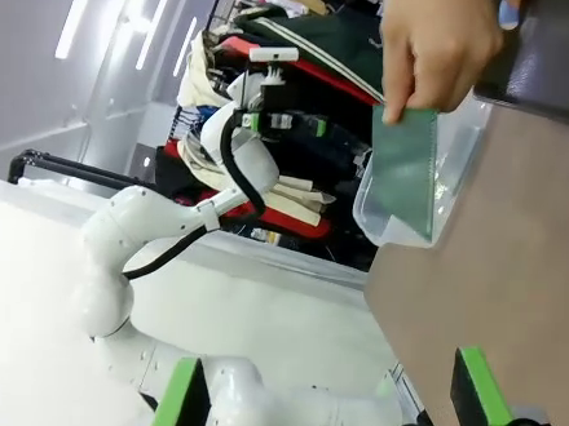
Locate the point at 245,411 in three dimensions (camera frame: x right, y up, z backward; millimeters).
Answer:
(-77, -365, -810)

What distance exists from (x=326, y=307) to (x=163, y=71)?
5531 millimetres

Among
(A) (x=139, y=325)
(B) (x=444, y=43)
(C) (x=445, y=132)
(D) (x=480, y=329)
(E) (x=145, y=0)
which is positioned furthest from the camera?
(E) (x=145, y=0)

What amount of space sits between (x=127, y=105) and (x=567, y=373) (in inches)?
219.85

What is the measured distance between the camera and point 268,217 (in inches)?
84.15

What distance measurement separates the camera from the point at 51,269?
186.4cm

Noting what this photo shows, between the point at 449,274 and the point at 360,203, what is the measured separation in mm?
256

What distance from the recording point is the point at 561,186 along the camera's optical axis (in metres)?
0.473

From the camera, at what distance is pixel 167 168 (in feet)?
6.809

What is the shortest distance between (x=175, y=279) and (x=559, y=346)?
1.683m

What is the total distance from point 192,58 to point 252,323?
1175mm

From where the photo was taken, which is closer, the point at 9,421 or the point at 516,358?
the point at 516,358

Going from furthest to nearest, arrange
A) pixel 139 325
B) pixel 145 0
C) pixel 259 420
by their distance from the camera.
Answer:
pixel 145 0, pixel 139 325, pixel 259 420

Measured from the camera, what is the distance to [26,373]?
199.4 centimetres

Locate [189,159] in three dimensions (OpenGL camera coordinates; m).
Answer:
(-0.408, 0.230, -1.968)

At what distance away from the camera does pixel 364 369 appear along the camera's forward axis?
210.3 cm

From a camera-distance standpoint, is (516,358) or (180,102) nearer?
(516,358)

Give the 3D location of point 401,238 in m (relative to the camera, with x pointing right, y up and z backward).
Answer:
(0.181, -0.039, -0.709)

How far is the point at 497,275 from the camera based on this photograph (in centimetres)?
55.2

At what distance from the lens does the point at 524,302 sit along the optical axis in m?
0.482

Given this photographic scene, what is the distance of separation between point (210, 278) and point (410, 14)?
1691mm

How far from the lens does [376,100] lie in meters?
1.798

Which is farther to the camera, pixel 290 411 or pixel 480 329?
pixel 290 411
